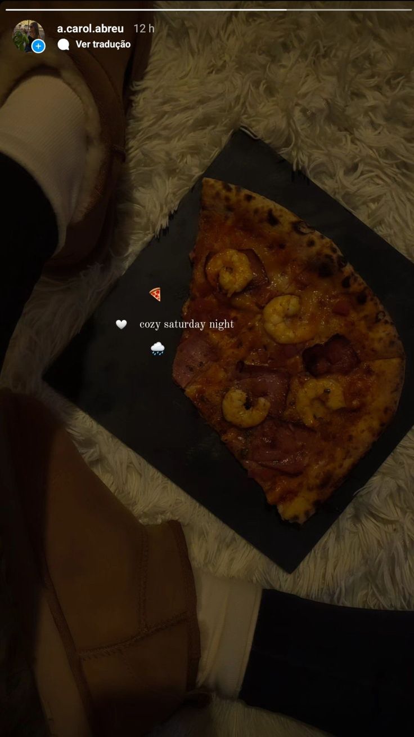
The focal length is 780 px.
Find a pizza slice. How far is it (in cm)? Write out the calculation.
Pixel: (285, 350)
Edges: (232, 185), (329, 494)
Size in the image = sqrt((329 - 232)^2 + (494 - 185)^2) = 324 px
Physical size: about 26.1 cm
Distance = focal length * physical size / size in the image = 780 * 26.1 / 324 = 62.8 cm
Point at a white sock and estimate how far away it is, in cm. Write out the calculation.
Pixel: (225, 629)
Edges: (224, 696), (226, 579)
Size in the image = sqrt((226 - 224)^2 + (696 - 579)^2) = 117 px
Physical size: about 9.4 cm
Distance = focal length * physical size / size in the image = 780 * 9.4 / 117 = 62.7 cm
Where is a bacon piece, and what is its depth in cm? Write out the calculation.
Pixel: (282, 445)
Edges: (251, 442), (311, 449)
Size in the image = sqrt((311 - 251)^2 + (449 - 442)^2) = 60 px
Physical size: about 4.9 cm
Distance = focal length * physical size / size in the image = 780 * 4.9 / 60 = 63.7 cm
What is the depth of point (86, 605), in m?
0.602
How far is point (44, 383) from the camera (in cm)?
64.9
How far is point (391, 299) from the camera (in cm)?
64.1
